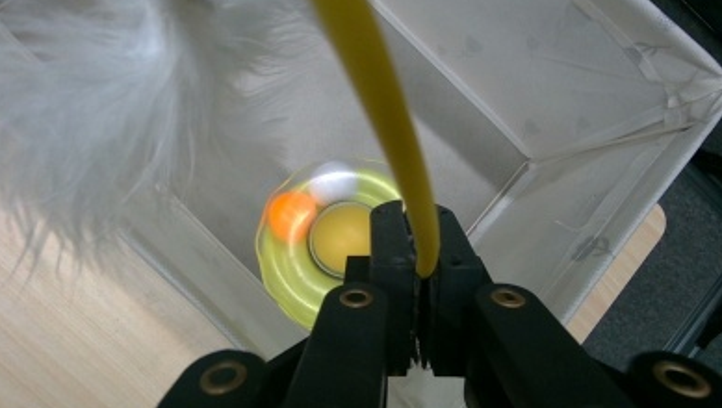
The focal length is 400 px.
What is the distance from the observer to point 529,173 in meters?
0.39

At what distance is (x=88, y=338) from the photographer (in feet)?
1.14

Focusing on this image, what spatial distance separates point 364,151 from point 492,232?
14.1 centimetres

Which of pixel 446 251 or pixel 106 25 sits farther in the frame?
pixel 106 25

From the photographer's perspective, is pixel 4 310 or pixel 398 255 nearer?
pixel 398 255

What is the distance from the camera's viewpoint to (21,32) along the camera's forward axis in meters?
0.36

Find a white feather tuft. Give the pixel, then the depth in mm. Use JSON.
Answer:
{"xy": [91, 127], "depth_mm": 364}

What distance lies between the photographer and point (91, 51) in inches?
14.40

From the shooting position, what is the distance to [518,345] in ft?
0.20

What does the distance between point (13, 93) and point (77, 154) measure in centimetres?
7.5

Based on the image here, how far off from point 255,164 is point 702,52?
0.33 m

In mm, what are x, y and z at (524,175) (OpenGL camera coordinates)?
(161, 28, -394)

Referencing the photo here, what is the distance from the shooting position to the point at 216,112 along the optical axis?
37.4 cm

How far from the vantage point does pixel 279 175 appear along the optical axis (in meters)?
0.37

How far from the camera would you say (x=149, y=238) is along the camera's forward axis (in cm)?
36.0

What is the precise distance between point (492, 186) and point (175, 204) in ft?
0.97

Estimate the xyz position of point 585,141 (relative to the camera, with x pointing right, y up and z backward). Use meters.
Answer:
(0.182, 0.050, -0.321)

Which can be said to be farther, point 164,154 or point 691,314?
point 691,314
